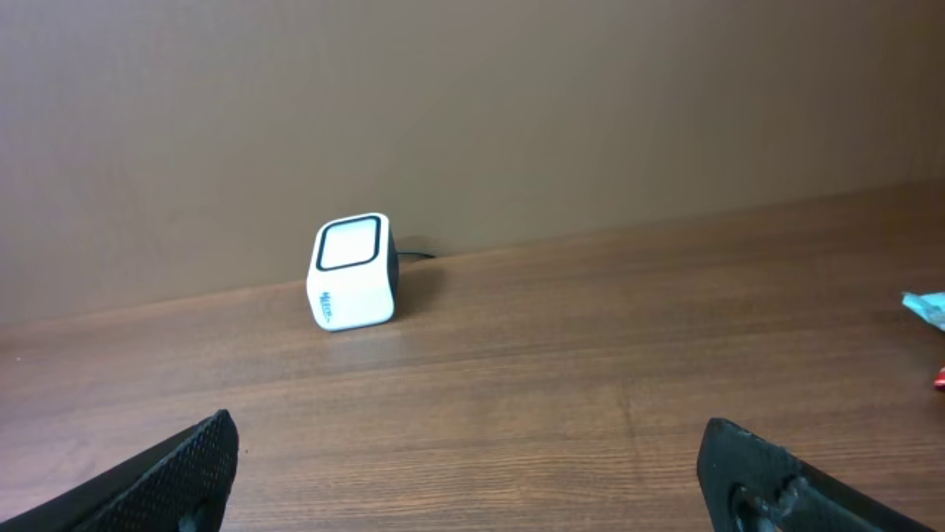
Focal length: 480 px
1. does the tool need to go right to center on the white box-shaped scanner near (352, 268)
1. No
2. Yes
1. No
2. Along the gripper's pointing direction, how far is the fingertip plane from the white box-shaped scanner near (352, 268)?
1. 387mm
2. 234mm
1. 387mm
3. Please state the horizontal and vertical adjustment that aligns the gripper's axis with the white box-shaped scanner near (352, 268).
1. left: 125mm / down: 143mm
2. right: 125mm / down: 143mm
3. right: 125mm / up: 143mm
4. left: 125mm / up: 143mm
1. left: 125mm / down: 143mm
